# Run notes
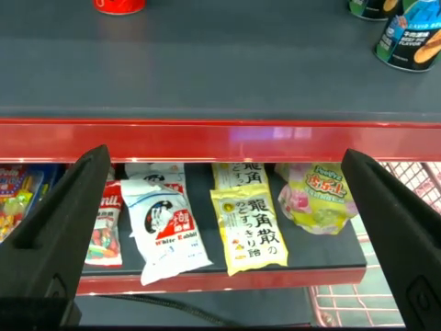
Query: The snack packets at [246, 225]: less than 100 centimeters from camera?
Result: yes
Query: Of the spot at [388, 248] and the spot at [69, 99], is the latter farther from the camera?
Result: yes
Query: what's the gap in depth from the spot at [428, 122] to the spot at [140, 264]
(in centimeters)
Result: about 27.3 centimeters
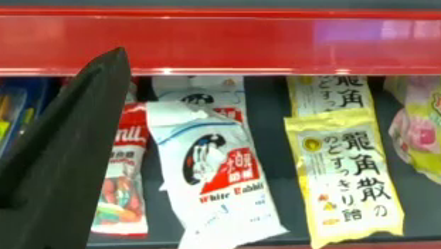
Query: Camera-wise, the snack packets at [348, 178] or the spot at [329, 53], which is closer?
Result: the spot at [329, 53]
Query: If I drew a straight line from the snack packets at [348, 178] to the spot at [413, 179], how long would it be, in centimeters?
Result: about 10.4 centimeters
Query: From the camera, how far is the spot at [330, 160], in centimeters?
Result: about 62.2 centimeters
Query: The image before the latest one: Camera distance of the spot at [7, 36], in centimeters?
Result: about 31.4 centimeters
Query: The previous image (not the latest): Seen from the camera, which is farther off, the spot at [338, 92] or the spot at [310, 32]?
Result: the spot at [310, 32]
